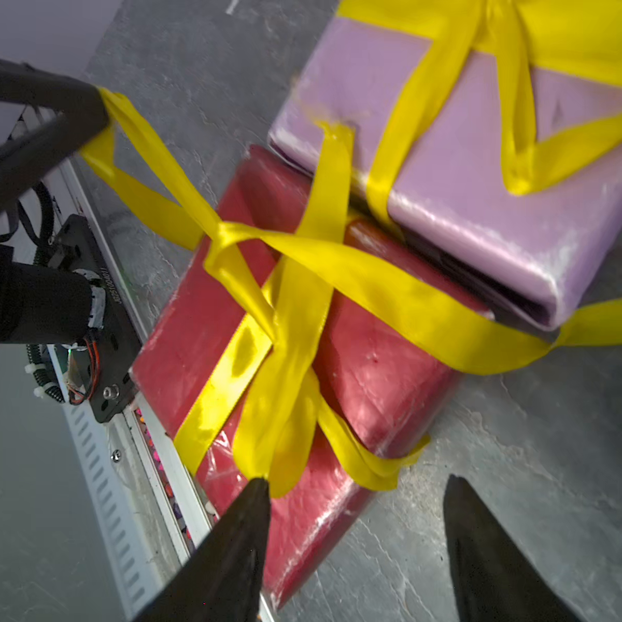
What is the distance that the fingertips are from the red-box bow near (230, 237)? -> 9.4 cm.
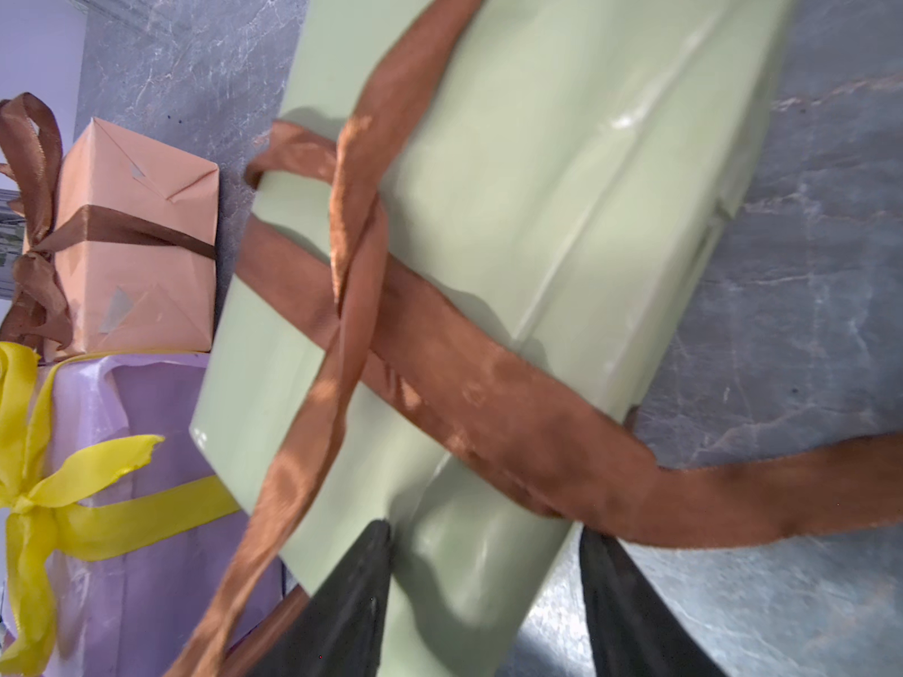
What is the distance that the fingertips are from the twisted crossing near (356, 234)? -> 7.7 cm.
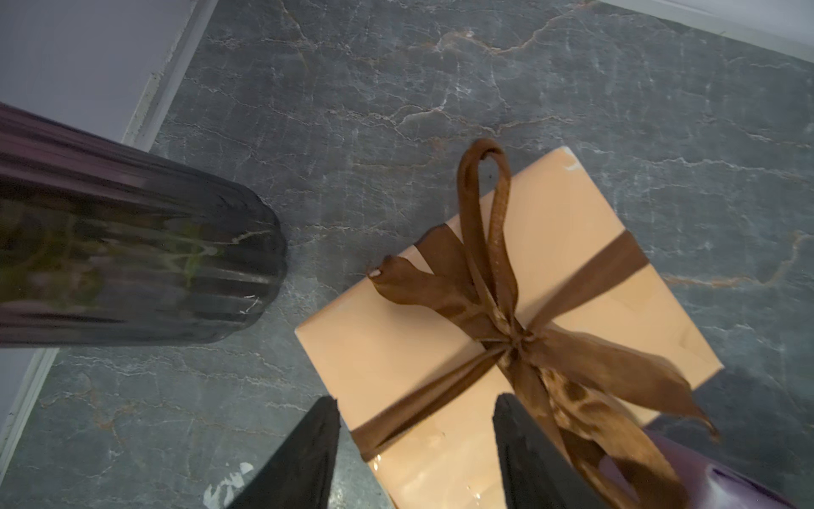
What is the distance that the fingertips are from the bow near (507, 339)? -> 6.1 cm.
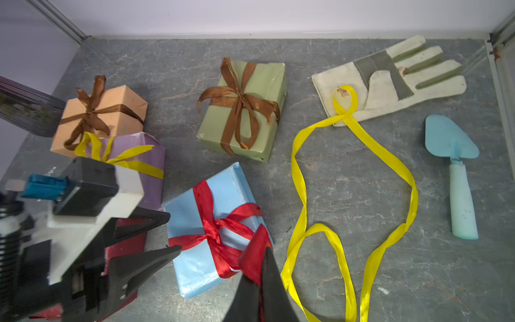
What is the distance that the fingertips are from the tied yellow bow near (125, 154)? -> 34.4 cm.
